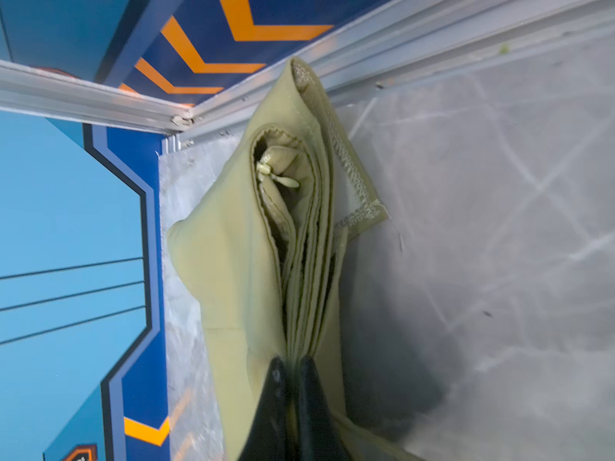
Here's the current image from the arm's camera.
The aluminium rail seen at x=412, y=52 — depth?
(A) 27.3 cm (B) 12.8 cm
(B)
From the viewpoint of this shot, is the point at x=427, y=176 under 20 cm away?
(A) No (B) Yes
(B)
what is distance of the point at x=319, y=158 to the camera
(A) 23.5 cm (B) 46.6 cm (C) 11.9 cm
(C)
